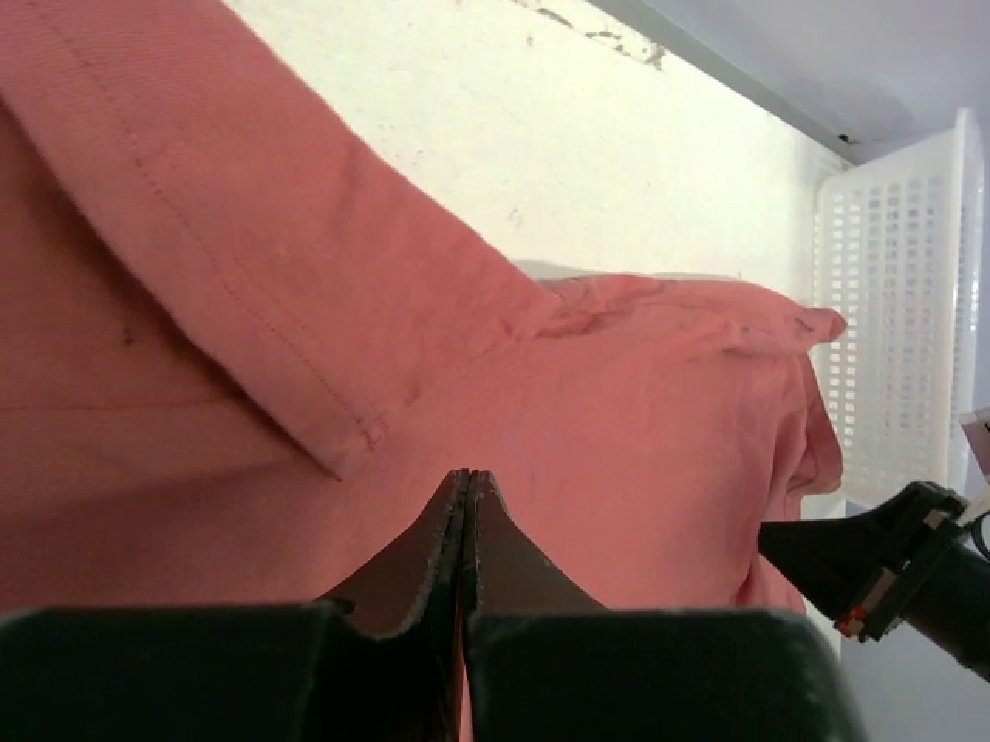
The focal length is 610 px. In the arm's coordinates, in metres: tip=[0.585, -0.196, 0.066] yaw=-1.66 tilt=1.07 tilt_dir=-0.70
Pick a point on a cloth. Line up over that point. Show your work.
Cloth: at (263, 343)
Where the gripper would land: (369, 454)
Gap right in the image ≈ -0.034 m
Gap up in the image ≈ 0.032 m
Image right, in the arm's axes = (cos(yaw), sin(yaw)) = (cos(-1.66), sin(-1.66)) = (-0.089, -0.996)
Image up, in the arm's axes = (-sin(yaw), cos(yaw)) = (0.996, -0.089)
Move = gap right × image right + gap up × image up = -0.034 × (-0.089, -0.996) + 0.032 × (0.996, -0.089) = (0.035, 0.031) m
New position = tip + move = (0.585, -0.196) + (0.035, 0.031) = (0.620, -0.165) m
Length of the move = √(0.035² + 0.031²) = 0.047 m
Lined up before the move (within 0.02 m)? 0.047 ≥ 0.02, so no
